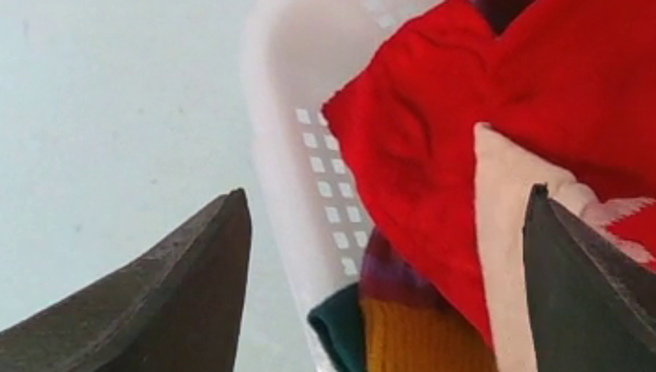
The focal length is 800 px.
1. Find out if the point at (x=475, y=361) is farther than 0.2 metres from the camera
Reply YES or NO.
YES
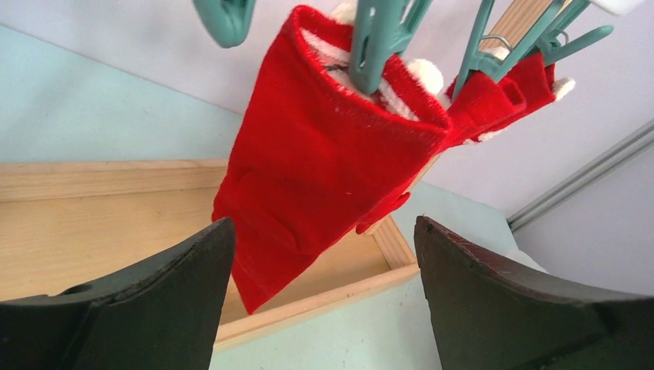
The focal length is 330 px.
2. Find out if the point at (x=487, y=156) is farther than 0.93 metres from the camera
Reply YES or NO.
NO
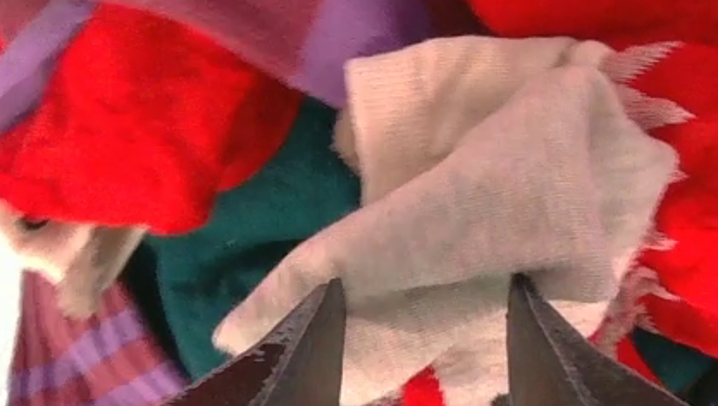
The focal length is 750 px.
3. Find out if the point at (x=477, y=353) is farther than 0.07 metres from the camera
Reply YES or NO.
YES
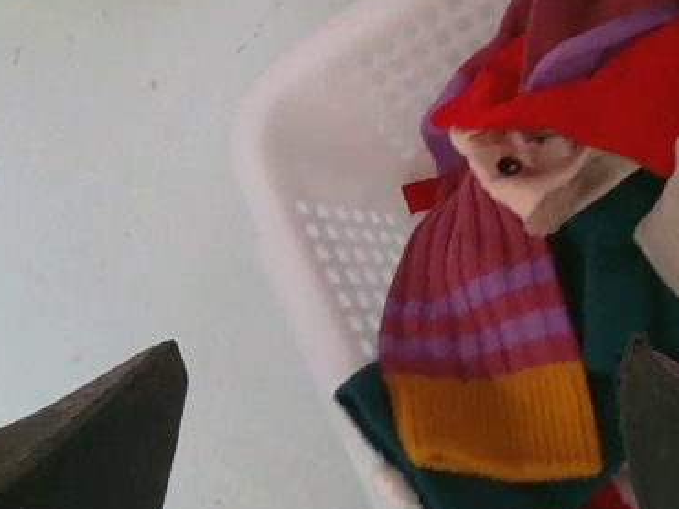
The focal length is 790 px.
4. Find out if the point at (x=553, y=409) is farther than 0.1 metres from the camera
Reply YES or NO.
YES
